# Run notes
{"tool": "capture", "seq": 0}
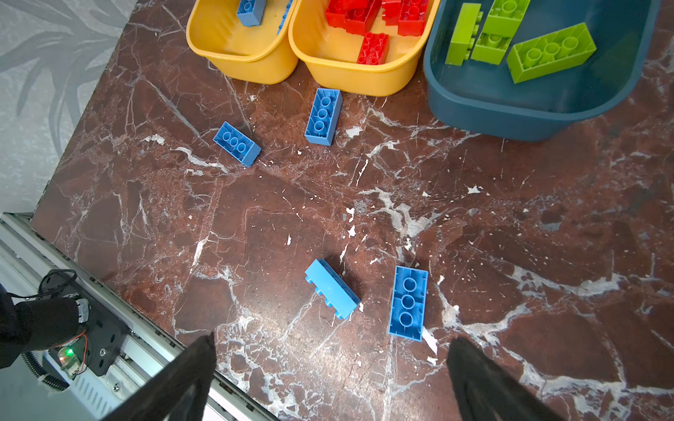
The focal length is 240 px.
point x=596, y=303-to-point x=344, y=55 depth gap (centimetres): 11.3
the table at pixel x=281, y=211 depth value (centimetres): 32.0
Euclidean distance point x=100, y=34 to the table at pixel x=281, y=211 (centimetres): 60.4
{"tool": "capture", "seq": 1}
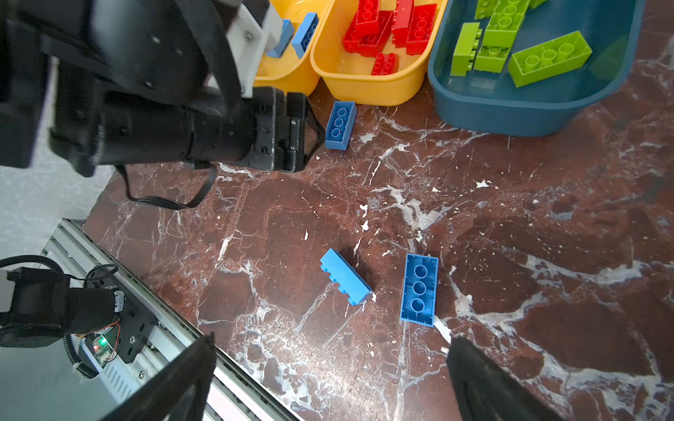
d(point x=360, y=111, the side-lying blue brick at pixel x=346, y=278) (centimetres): 23.4
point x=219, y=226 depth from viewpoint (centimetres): 38.9
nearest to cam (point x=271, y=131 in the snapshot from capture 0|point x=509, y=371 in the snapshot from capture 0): point x=509, y=371 in the snapshot from capture 0
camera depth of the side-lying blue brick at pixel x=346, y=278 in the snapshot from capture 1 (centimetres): 26.4
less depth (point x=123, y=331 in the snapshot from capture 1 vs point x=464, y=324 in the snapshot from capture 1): point x=464, y=324 in the snapshot from capture 1
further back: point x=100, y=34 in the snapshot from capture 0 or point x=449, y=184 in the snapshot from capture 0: point x=100, y=34 in the snapshot from capture 0
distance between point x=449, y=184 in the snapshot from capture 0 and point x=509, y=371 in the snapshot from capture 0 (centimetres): 18.2
